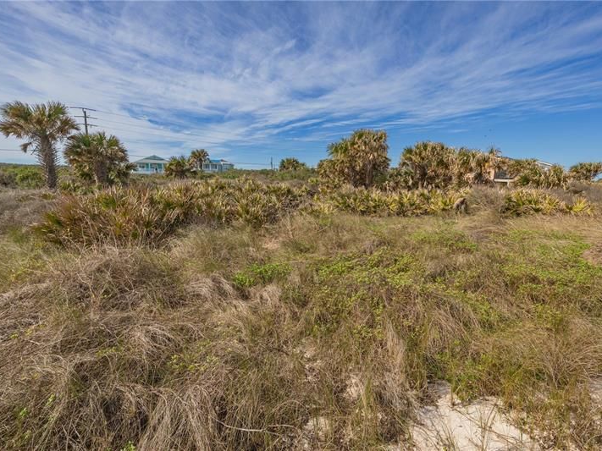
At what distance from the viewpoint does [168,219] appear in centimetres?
640

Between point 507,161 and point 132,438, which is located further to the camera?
point 507,161

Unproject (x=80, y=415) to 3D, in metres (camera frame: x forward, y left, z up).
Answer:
(1.79, 1.54, -1.33)

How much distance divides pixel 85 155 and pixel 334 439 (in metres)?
18.5

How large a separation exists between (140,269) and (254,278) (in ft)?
5.47

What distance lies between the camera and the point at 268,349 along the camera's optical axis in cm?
261

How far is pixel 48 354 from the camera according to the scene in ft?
7.16

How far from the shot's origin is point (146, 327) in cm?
270

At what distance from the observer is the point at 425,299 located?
11.0 ft

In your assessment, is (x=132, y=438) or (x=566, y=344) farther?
(x=566, y=344)

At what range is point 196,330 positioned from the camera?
2.85 metres

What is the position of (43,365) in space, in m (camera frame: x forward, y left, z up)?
(2.05, 2.07, -1.12)

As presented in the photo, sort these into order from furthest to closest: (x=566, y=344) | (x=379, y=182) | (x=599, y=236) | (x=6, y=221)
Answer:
(x=379, y=182) → (x=6, y=221) → (x=599, y=236) → (x=566, y=344)

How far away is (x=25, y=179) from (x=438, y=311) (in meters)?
26.7

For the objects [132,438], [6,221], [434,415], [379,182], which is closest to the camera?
[132,438]

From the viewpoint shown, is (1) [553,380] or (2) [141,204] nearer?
(1) [553,380]

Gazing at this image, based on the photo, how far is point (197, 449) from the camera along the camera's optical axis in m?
1.71

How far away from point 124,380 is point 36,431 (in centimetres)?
53

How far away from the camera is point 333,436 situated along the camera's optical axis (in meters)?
1.87

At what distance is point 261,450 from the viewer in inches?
71.0

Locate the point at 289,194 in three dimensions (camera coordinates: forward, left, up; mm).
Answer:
(11925, 556, 1416)

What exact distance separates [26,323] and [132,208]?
328 cm

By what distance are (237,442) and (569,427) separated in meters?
2.30
